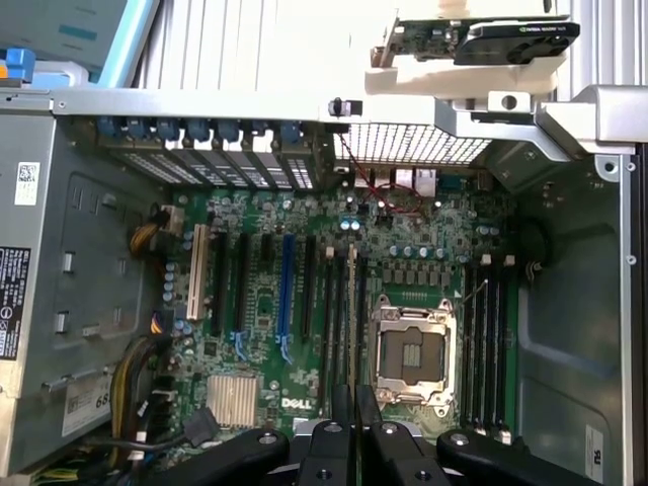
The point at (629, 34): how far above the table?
0 mm.

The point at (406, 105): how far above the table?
162 mm.

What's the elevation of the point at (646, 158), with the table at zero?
160 mm.

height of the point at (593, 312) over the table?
114 mm.

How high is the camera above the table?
369 mm.

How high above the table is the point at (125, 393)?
78 mm.

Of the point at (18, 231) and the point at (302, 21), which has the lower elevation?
The point at (302, 21).

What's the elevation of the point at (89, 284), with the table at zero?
99 mm.

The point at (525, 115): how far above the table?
146 mm.

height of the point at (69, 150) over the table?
142 mm.

